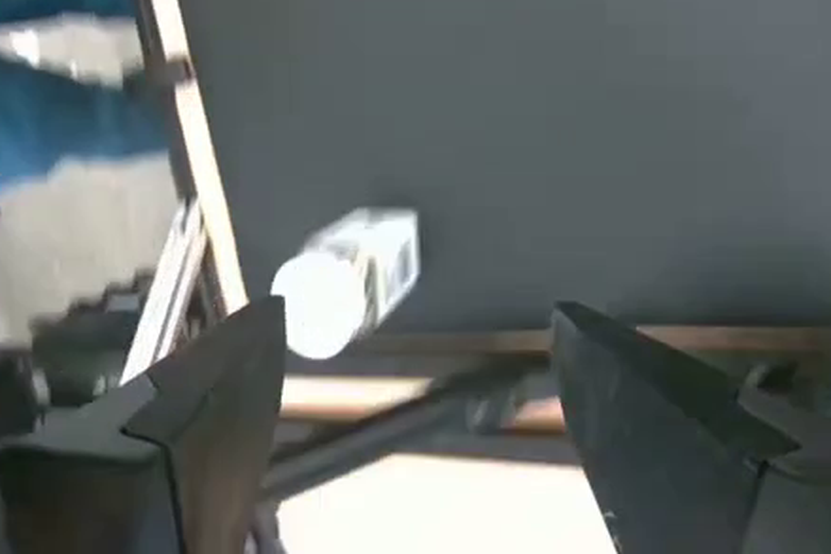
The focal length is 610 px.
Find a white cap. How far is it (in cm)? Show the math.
Position in the image: (320, 282)
Opposite edges: (307, 251), (337, 353)
Span in pixels = √((337 − 307)² + (353 − 251)²) = 106 px
Actual span ≈ 5.0 cm
Depth = focal length × actual span ÷ span in pixels = 610 × 5.0 ÷ 106 = 28.8 cm
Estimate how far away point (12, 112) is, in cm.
67.2
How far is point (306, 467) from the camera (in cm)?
29.2
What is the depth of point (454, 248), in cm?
36.7
